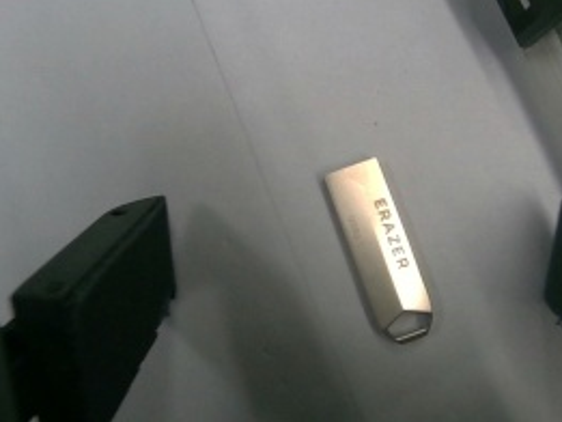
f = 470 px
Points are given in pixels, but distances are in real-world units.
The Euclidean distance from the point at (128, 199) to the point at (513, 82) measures 90mm.
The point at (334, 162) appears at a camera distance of 103mm.
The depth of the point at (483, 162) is 100mm.
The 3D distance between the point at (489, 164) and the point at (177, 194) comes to 69mm.
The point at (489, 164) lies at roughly 100mm from the camera.
